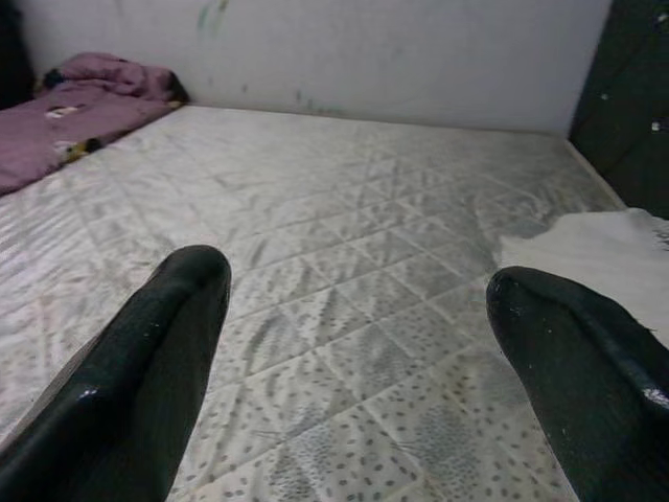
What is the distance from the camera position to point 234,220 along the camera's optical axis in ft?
2.64

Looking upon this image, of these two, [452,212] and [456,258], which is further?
[452,212]

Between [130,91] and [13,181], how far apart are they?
582 millimetres

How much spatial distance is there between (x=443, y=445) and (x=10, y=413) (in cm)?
46.5

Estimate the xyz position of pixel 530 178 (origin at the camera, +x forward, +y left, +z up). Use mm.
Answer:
(1019, -470, 177)

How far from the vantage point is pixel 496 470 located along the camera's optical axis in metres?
0.42

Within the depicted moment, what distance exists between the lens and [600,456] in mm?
66

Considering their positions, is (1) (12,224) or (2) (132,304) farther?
(1) (12,224)

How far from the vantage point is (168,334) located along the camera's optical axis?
67 millimetres

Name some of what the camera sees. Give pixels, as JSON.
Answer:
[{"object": "crumpled purple blanket", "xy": [73, 106]}]

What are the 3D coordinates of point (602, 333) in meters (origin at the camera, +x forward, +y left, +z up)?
(0.066, -0.042, -0.013)

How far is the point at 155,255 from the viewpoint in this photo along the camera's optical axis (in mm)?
704

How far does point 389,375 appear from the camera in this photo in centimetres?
51.3

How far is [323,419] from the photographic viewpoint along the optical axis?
46.0 centimetres

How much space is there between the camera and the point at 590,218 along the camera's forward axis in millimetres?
595

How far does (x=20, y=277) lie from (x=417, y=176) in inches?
31.52

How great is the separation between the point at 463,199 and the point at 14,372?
32.33 inches
